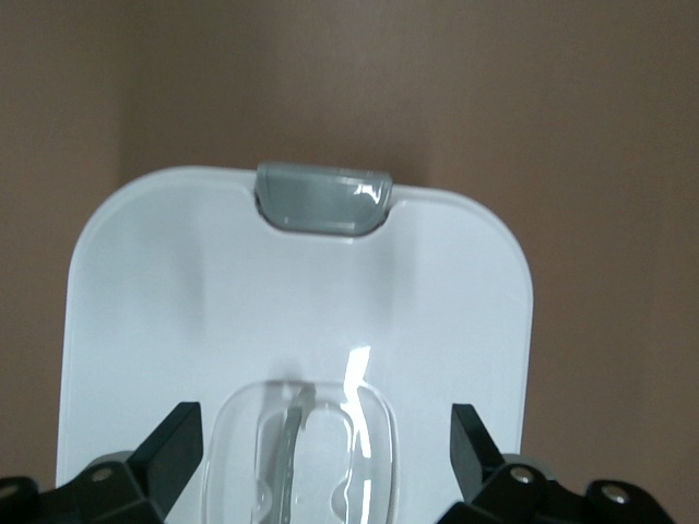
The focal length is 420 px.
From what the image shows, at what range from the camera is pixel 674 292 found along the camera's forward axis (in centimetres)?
40.6

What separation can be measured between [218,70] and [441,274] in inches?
10.08

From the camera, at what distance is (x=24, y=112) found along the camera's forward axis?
323mm

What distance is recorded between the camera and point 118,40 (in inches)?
12.96

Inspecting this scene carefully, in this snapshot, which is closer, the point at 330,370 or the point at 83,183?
the point at 330,370

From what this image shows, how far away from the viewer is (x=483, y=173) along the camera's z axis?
37.4 centimetres

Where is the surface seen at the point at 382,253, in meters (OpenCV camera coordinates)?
(0.015, -0.006, 0.211)

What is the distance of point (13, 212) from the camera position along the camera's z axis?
0.325m

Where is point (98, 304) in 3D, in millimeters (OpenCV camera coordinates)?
(-120, 18, 198)

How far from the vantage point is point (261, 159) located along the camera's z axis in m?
0.348

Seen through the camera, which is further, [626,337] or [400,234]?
[626,337]

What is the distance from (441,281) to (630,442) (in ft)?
1.108

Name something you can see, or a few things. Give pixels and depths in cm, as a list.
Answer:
- lid (164, 284): 20.0 cm
- handle (289, 464): 21.5 cm

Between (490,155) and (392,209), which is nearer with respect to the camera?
(392,209)

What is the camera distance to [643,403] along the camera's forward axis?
1.337ft

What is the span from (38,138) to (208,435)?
0.277m

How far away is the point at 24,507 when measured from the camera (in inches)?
3.87

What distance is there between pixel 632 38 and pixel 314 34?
29.3 centimetres
